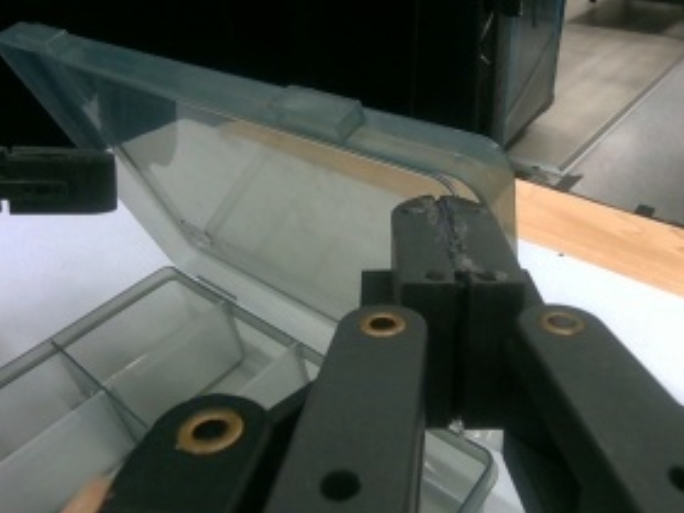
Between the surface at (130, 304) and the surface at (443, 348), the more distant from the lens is the surface at (130, 304).
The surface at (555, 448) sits 7cm from the camera.
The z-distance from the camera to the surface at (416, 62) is 133cm.
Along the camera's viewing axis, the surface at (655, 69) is 243cm out.
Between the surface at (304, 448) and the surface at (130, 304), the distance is 25cm.
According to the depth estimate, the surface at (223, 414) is 6cm from the camera.
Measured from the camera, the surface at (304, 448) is 5cm away.
